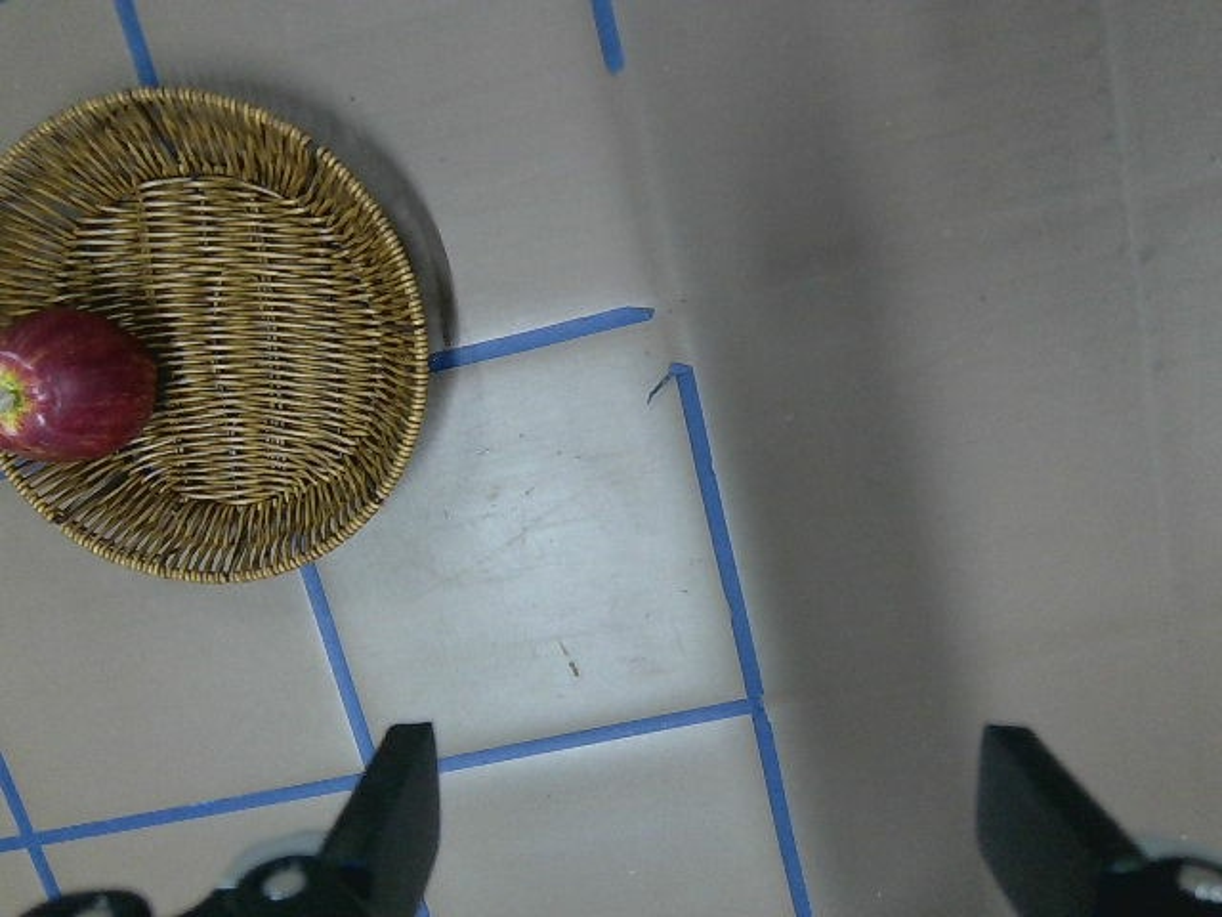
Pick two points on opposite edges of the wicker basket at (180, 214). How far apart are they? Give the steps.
Physical span ~ 24.5 cm
Edge pixels: (213, 96), (213, 581)
Span in pixels = 581 - 96 = 485 px
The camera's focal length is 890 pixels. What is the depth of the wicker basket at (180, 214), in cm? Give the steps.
Distance from the camera = focal length * physical span / span in pixels = 890 * 24.5 / 485 = 45.0 cm
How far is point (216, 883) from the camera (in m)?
0.559
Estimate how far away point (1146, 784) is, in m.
0.522
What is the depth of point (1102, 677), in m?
0.509
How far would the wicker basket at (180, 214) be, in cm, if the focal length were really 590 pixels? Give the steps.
Distance from the camera = focal length * physical span / span in pixels = 590 * 24.5 / 485 = 29.8 cm
